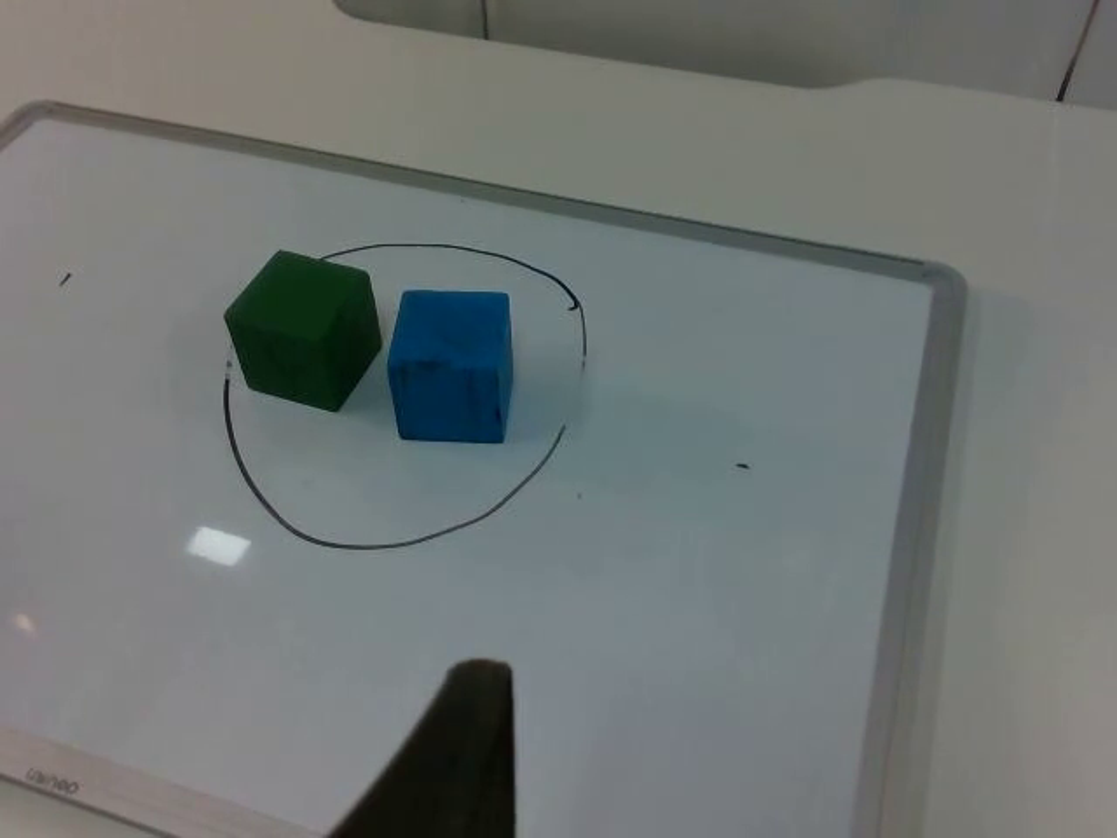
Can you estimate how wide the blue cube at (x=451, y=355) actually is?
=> That'd be about 2.2 in.
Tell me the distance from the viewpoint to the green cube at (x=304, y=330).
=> Looks like 18.6 in.
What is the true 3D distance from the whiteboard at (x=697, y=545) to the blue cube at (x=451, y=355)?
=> About 5.2 in apart.
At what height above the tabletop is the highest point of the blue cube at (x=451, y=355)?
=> It reaches 2.3 in.
